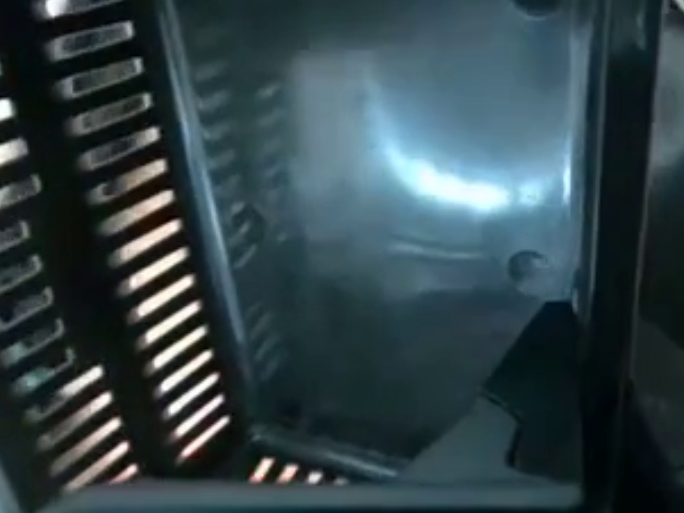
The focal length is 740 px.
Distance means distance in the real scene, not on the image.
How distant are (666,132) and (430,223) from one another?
0.114m

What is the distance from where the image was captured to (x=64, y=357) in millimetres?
172

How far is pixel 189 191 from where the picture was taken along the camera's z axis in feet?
0.612

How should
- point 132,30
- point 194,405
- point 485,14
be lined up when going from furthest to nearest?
point 194,405, point 132,30, point 485,14

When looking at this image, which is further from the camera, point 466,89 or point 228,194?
point 228,194

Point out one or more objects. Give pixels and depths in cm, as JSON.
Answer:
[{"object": "black basket", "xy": [378, 160], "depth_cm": 16.7}]

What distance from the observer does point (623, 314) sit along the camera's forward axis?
0.228 feet

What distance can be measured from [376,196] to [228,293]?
0.167 ft

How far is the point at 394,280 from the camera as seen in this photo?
0.589 feet

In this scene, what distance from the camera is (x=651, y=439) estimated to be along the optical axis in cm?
6.3

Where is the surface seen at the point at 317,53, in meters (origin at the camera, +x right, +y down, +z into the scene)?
(-0.005, -0.044, 0.161)

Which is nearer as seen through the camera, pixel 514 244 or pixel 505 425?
pixel 505 425

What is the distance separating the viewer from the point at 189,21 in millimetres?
169

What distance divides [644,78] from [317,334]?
144 mm

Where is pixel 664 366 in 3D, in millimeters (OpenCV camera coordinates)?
(35, 12, 76)

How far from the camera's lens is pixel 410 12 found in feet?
0.483

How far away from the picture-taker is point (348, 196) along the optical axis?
17.5 centimetres

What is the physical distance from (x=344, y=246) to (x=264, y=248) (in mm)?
21
